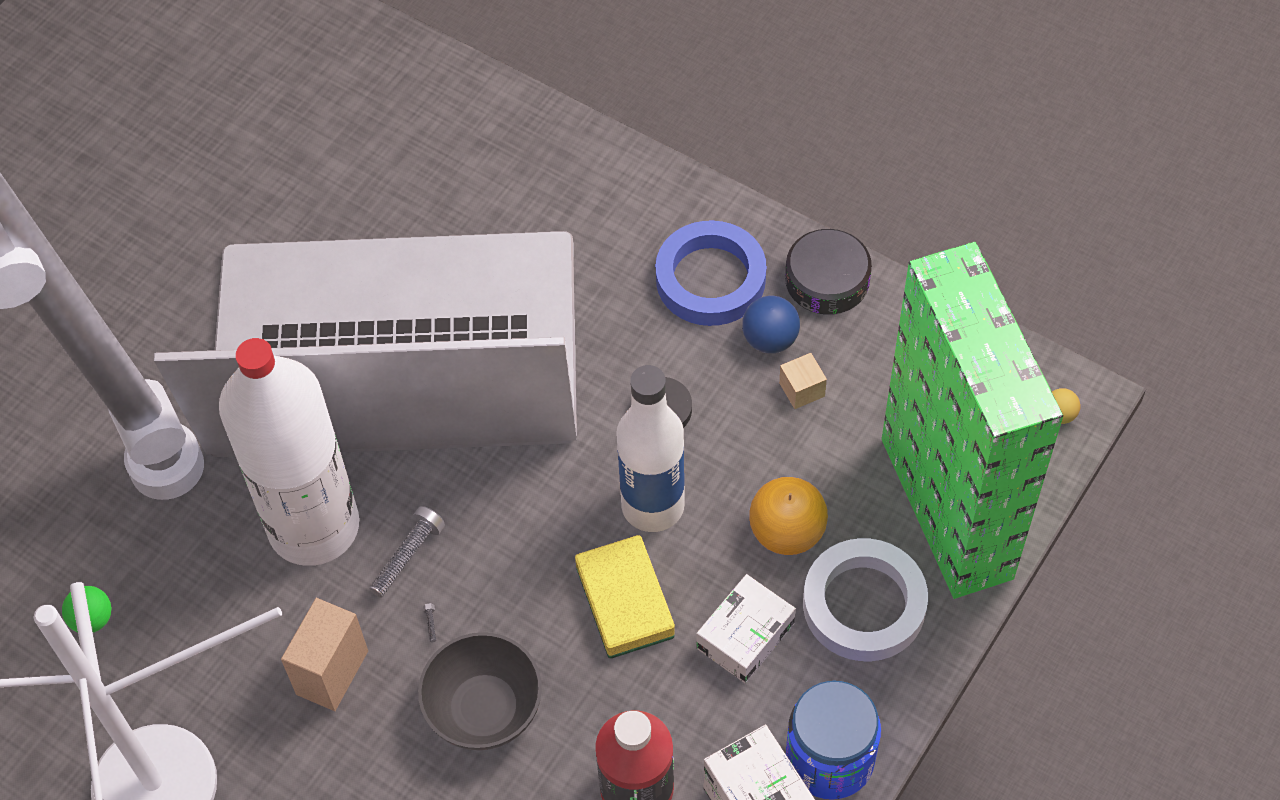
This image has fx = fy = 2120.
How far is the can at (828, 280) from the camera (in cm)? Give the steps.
Actual size ~ 8.9 cm
Opposite edges: (828, 229), (828, 314)
Size in the image = 314 - 229 = 85 px
Distance = focal length * actual size / size in the image = 2120 * 8.9 / 85 = 222.0 cm
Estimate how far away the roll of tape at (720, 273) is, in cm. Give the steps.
Actual size ~ 10.9 cm
Opposite edges: (656, 273), (765, 273)
Size in the image = 765 - 656 = 109 px
Distance = focal length * actual size / size in the image = 2120 * 10.9 / 109 = 212.0 cm
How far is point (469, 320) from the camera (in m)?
2.109
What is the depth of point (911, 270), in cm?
177.9
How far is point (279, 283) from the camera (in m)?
2.138
